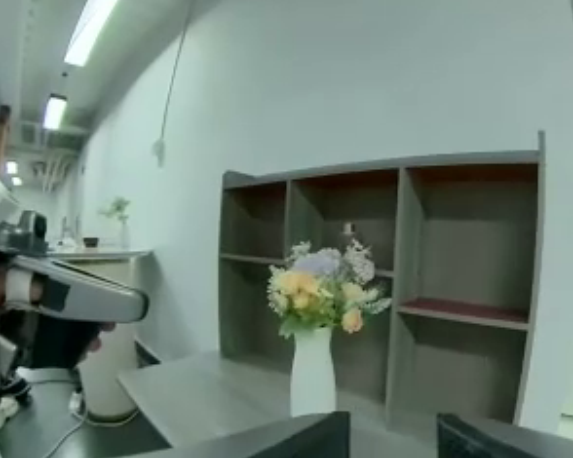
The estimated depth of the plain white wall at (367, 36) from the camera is thirty-one inches.
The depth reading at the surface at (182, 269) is fifty-nine inches.
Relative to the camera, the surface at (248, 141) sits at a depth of forty-four inches.
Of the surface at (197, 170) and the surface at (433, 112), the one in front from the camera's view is the surface at (433, 112).
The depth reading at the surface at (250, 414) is twenty-four inches.
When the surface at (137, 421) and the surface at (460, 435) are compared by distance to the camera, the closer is the surface at (460, 435).
